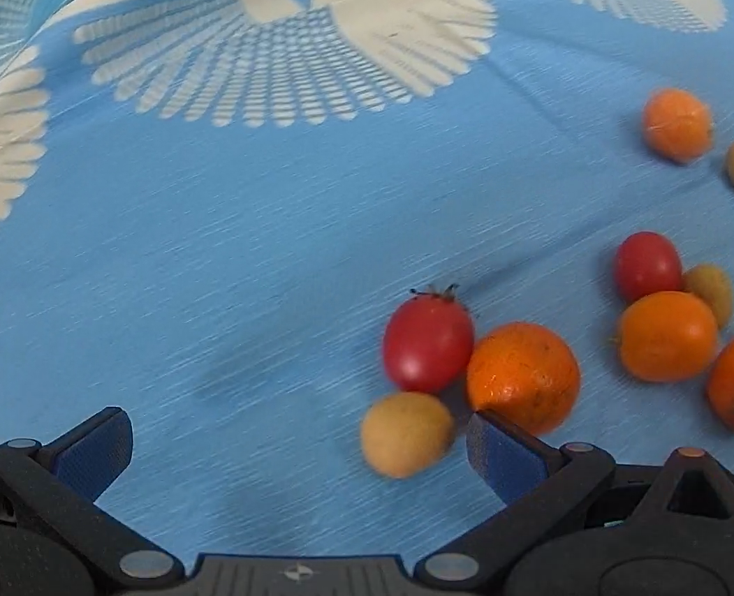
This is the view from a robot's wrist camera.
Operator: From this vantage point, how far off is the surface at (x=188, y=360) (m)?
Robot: 0.178m from the camera.
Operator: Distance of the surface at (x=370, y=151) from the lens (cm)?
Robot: Its depth is about 23.1cm.
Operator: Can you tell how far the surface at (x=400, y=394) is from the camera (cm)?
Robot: It's roughly 15.8cm from the lens.
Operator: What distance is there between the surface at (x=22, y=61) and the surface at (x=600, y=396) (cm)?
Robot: Estimated: 33.7cm.
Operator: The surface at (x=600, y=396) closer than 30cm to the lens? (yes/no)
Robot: yes
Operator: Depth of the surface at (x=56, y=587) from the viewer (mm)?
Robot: Approximately 49mm.
